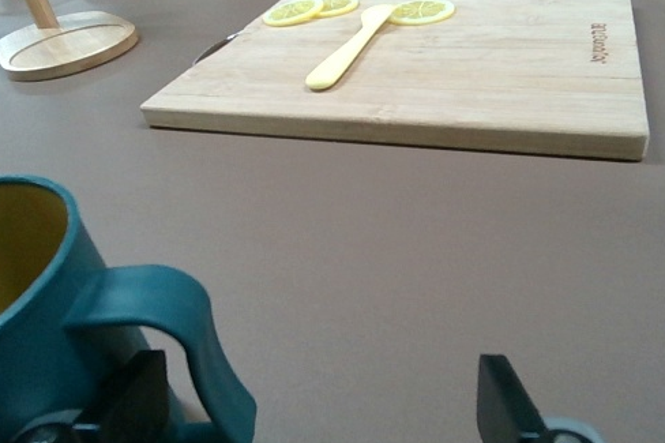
(1) For the hand to aim right at the bamboo cutting board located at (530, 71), up or down according to its camera?
a: up
b: down
Solution: a: up
(2) State the distance between the gripper fingertips and the cup located at (27, 321).
a: 25.0 centimetres
b: 8.9 centimetres
c: 15.0 centimetres
d: 41.9 centimetres
Solution: b: 8.9 centimetres
(3) Relative to my gripper, is the bamboo cutting board on the left or the right?
a: right
b: left
Solution: a: right
(4) Teleop check — nudging the hand 30 centimetres forward, would it still be short of the bamboo cutting board?
a: No
b: Yes
Solution: a: No
